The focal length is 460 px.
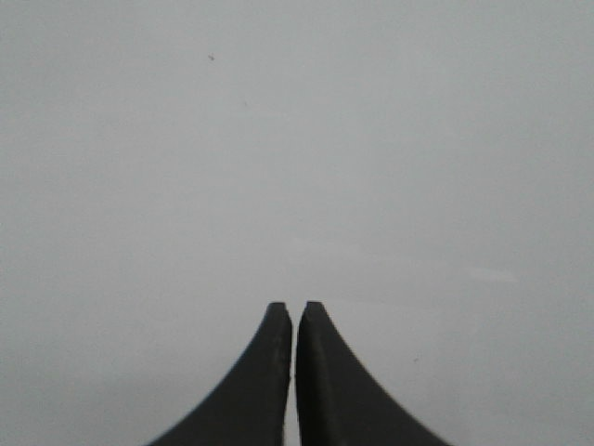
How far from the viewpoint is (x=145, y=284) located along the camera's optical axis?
0.730ft

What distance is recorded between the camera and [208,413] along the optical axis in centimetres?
6.8

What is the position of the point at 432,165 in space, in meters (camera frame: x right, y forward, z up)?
(0.071, 0.242, 0.020)

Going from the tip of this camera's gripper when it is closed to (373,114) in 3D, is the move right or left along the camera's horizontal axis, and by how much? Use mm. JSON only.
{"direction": "right", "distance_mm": 42}

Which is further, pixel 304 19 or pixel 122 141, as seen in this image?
pixel 304 19

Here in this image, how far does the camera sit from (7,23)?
0.25 metres

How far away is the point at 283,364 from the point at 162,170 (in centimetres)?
17.0

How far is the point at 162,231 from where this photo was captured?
227 mm

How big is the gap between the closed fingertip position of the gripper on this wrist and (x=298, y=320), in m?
0.02

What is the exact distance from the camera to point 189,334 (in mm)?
220

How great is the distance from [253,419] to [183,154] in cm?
18.7

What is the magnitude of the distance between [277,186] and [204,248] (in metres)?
0.05

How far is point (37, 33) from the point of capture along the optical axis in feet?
0.81

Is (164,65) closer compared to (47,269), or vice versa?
(47,269)

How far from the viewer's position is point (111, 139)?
23.6 centimetres

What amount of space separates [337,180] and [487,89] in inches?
3.97

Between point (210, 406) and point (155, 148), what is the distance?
0.614 feet

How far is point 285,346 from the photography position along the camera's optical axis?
3.58 inches

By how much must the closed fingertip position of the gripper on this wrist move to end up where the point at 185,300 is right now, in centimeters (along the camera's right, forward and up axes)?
(-5.4, 10.6, -1.4)

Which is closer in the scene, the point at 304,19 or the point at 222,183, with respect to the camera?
the point at 222,183

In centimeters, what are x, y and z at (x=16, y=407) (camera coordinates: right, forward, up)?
(-12.6, 20.6, -9.1)

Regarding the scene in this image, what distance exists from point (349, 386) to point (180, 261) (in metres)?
0.16

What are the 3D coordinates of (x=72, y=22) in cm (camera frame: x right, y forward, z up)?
(-12.2, 25.0, 9.8)

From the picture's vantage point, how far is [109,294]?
221mm

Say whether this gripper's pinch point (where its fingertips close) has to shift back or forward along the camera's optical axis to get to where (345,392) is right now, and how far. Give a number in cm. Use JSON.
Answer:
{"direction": "back", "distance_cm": 4.1}
